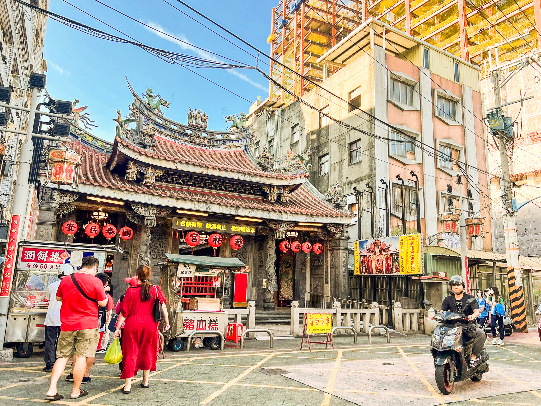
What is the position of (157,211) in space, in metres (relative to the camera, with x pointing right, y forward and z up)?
(-4.11, 14.05, -0.30)

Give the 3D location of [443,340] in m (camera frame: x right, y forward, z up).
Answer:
(2.57, 5.73, -2.04)

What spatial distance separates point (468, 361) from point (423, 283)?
9.53 metres

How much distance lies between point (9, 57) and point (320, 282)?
14973mm

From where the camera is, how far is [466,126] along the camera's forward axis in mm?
27172

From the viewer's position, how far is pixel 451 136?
2627cm

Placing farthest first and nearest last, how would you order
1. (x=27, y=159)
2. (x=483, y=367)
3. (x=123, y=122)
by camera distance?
(x=123, y=122) > (x=27, y=159) > (x=483, y=367)

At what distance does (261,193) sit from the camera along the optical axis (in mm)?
17375

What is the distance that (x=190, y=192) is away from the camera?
15.4 m

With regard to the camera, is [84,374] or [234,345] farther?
[234,345]

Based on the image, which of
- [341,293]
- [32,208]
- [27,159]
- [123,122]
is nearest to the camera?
[27,159]

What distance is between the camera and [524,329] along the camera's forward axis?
16.3 meters

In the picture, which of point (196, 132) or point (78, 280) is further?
point (196, 132)

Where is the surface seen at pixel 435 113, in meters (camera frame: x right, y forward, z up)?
(10.97, 25.59, 5.90)

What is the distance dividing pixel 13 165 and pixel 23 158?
9637 mm

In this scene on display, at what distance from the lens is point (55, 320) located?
21.3 feet

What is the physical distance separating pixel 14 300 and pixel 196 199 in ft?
22.9

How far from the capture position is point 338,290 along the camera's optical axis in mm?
16906

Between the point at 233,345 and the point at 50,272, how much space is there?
492 centimetres

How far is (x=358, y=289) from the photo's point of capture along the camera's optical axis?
17906mm

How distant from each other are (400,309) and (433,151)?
14.0 metres

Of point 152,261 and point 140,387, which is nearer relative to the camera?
point 140,387

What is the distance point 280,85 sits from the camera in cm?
1045
